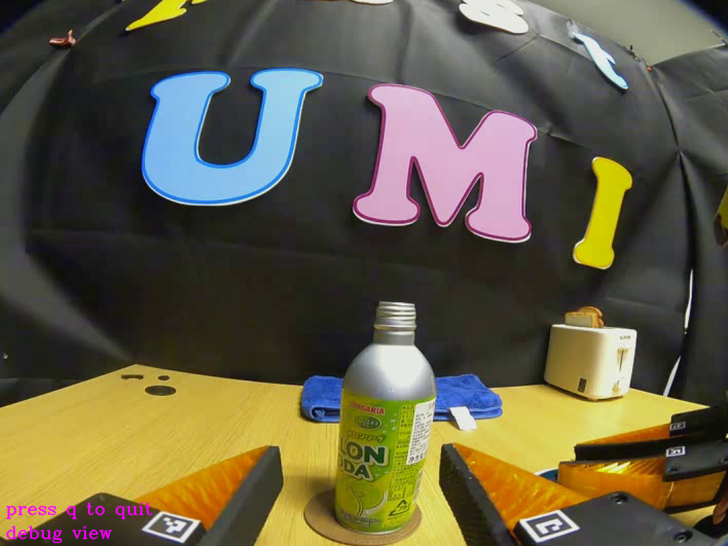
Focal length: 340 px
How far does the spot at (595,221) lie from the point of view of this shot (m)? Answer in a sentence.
The spot at (595,221) is at a depth of 0.598 meters.
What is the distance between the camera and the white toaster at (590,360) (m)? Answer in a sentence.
The white toaster at (590,360) sits 0.506 meters from the camera.
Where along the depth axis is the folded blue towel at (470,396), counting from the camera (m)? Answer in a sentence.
The camera depth at the folded blue towel at (470,396) is 0.474 meters.
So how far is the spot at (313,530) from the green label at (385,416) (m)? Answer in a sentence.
A straight line from the spot at (313,530) to the green label at (385,416) would be 0.128 meters long.
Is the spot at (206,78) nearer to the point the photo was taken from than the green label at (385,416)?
No
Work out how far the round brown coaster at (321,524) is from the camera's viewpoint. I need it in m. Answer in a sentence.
Looking through the camera, the round brown coaster at (321,524) is about 0.175 meters away.
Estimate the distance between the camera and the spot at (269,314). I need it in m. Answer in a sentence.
Looking through the camera, the spot at (269,314) is about 0.537 meters away.
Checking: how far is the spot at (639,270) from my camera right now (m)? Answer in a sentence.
The camera's distance to the spot at (639,270) comes out to 0.561 meters.
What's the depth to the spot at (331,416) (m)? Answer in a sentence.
Seen from the camera, the spot at (331,416) lies at a depth of 0.394 meters.
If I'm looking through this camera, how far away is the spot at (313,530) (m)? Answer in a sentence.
Along the camera's viewing axis, the spot at (313,530) is 0.169 meters out.
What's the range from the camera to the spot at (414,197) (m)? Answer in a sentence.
The camera depth at the spot at (414,197) is 0.551 meters.
